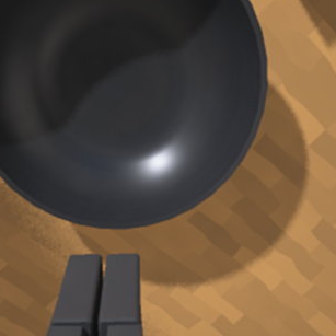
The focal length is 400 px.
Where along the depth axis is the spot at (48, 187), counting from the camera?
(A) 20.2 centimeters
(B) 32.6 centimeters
(A)
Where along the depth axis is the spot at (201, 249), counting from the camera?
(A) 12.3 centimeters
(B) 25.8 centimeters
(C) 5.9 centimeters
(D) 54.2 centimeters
(B)
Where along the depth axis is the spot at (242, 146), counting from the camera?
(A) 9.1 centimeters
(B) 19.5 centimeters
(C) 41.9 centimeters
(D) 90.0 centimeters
(B)
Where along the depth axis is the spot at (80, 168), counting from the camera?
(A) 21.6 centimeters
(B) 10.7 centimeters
(A)
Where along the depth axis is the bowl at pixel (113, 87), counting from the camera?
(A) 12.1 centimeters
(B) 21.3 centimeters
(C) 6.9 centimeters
(B)
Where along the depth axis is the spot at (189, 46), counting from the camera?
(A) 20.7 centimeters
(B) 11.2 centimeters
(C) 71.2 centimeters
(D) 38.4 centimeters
(A)
